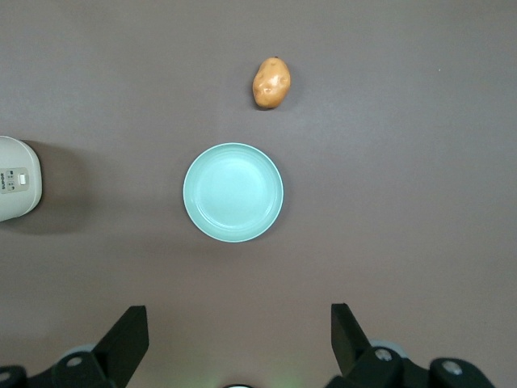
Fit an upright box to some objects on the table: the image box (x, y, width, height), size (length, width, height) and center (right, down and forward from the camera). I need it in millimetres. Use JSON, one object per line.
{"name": "light blue plate", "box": [183, 143, 101, 99], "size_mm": [193, 191, 20], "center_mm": [-50, -2, 629]}

